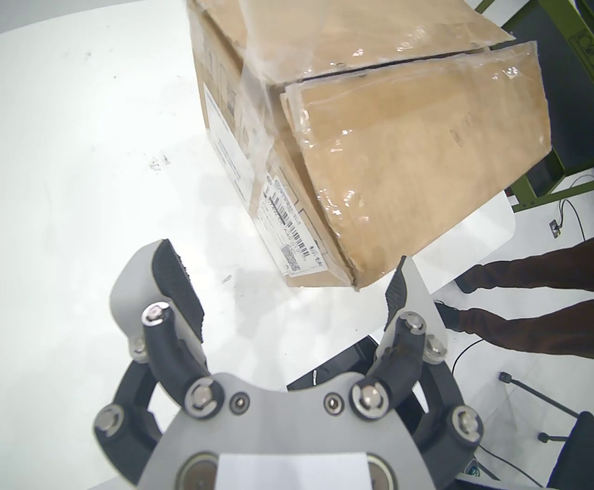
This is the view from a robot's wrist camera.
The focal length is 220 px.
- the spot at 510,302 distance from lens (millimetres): 1262
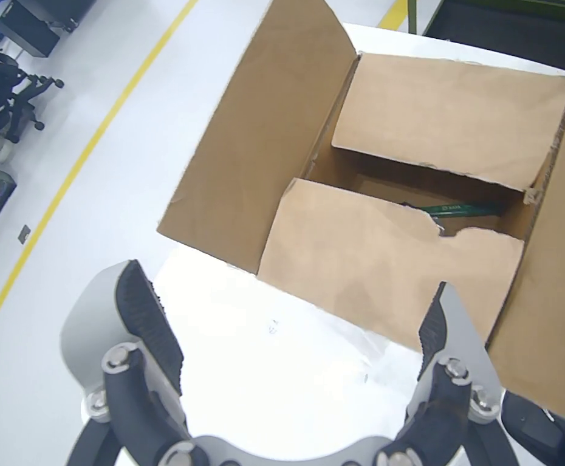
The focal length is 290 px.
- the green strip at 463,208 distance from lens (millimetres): 404
